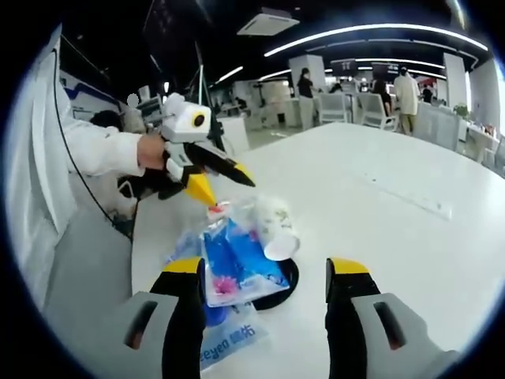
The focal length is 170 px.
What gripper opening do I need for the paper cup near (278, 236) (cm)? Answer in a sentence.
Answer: A gripper closing on the paper cup near (278, 236) needs an opening of about 5.0 centimetres.
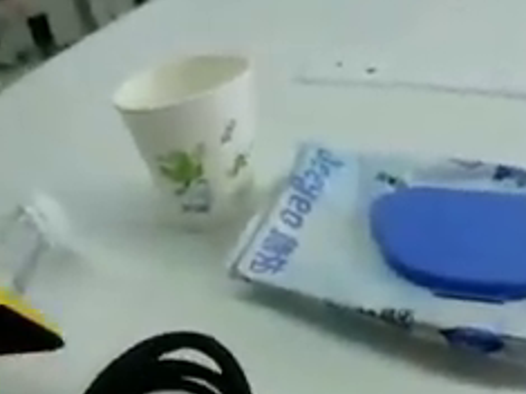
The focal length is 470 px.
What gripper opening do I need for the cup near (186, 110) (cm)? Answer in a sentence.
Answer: A gripper closing on the cup near (186, 110) needs an opening of about 5.8 centimetres.
